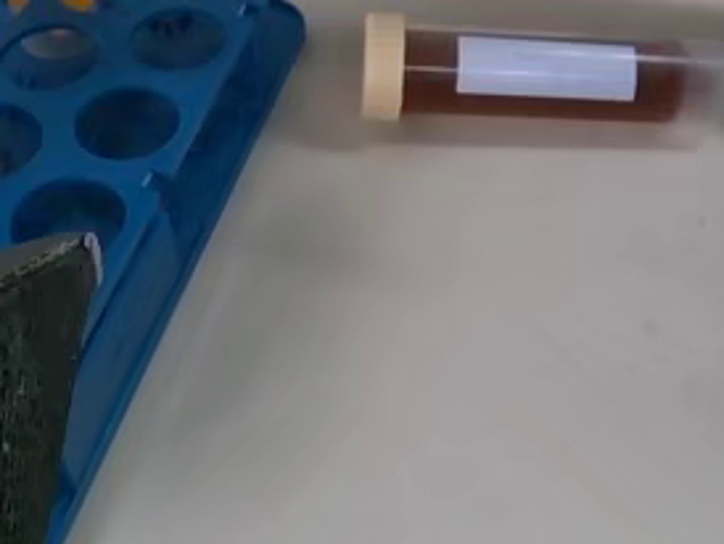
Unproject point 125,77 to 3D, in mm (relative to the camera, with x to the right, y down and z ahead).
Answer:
(-65, -53, 284)

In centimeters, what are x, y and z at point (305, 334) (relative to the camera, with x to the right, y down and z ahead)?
(-1.6, 1.7, 29.1)

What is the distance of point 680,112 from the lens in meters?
0.332

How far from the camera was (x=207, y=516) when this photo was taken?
258mm

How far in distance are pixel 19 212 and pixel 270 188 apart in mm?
85

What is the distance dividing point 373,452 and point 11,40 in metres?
0.154

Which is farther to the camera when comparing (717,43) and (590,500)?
(717,43)

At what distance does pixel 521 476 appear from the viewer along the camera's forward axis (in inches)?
10.52

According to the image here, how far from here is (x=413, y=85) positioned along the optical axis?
0.318 metres

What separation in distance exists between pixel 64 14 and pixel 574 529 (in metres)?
0.199

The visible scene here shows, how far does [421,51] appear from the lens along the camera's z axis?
1.042 feet

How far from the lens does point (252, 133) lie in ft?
1.082

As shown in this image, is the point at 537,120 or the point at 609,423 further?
the point at 537,120

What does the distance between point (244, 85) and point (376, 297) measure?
85mm

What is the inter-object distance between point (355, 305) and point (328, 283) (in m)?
0.010

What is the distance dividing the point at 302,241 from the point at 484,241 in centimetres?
5.4

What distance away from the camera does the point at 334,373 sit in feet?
0.929

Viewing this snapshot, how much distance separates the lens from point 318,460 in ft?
0.880

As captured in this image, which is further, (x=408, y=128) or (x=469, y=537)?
(x=408, y=128)

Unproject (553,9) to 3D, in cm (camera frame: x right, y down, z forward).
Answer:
(6.9, -9.6, 37.5)

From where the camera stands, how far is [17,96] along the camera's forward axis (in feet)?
0.914
